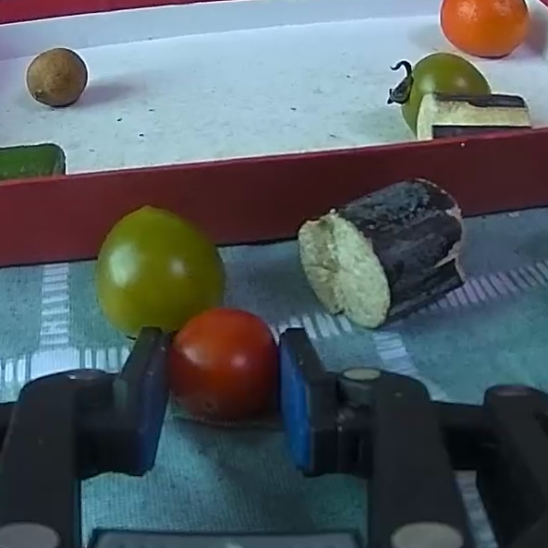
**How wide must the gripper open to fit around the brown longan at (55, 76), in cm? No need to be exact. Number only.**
3

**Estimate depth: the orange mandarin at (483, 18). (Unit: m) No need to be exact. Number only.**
0.31

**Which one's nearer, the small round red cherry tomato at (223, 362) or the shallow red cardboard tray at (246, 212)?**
small round red cherry tomato

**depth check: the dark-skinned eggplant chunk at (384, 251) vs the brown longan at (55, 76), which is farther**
brown longan

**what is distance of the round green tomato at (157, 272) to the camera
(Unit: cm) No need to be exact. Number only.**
17

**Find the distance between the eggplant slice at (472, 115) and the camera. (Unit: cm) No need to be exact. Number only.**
21

